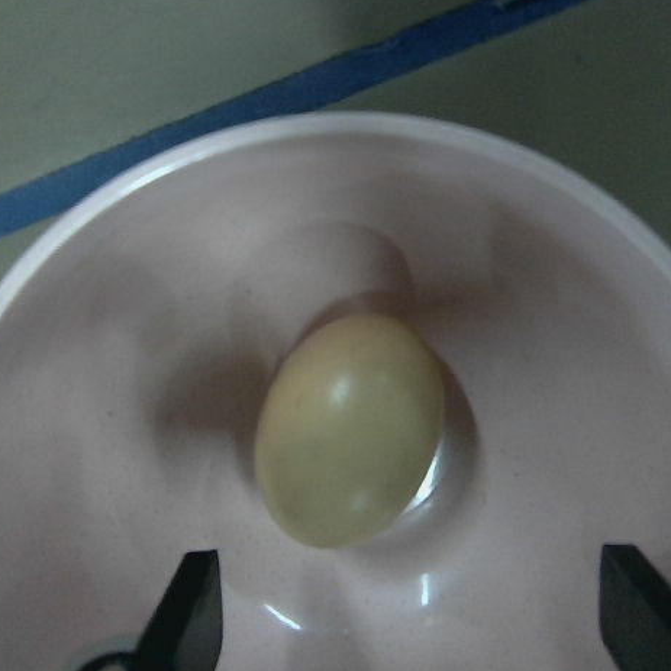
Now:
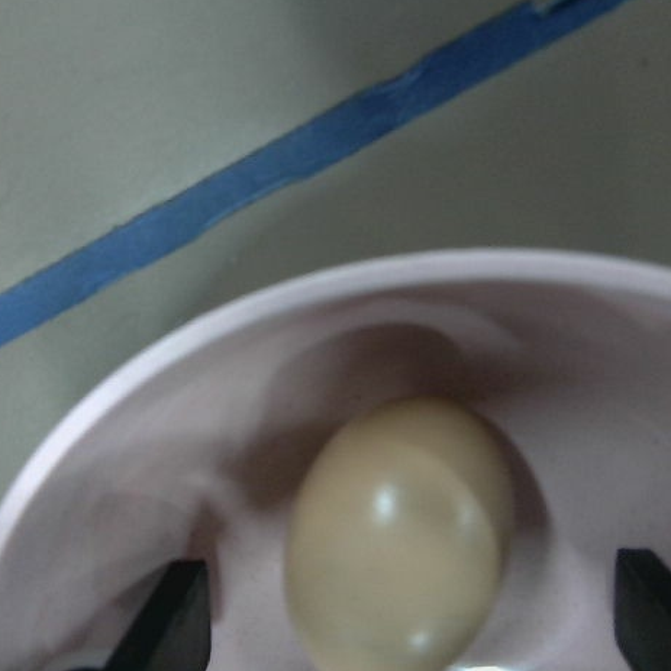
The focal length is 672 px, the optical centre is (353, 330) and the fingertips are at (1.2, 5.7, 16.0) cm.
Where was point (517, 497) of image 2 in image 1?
[448, 404]
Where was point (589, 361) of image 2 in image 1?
[508, 302]
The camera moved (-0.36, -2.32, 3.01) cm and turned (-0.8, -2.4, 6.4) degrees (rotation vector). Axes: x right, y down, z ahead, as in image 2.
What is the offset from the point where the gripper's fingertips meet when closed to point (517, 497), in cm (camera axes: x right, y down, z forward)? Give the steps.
In image 1: (448, 404)
Lens distortion: small
Without the rotation = (448, 404) rotated by (0.8, 2.4, -6.4) degrees = (484, 382)
Shift in y = 382 − 497 = -115 px
Pixels from centre = 382 − 330 = 52 px
Depth = (focal length × move down − pixels from centre × move ahead) / shift = (672 × (-2.32) − 52 × 3.01) / (-115) = (-1559.04 − 156.52) / (-115) = -1715.56 / (-115) = 14.9 cm
Right of the camera = (x − centre x) × depth / focal length = (517 − 353) × 14.9 / 672 = 3.6 cm
Down from the camera = (y − centre y) × depth / focal length = (497 − 330) × 14.9 / 672 = 3.7 cm
From the fingertips = (right, down, depth) − fingertips = (3.6, 3.7, 14.9) − (1.2, 5.7, 16.0) = (2.4, -2.0, -1.1) cm
Between the fingers? no
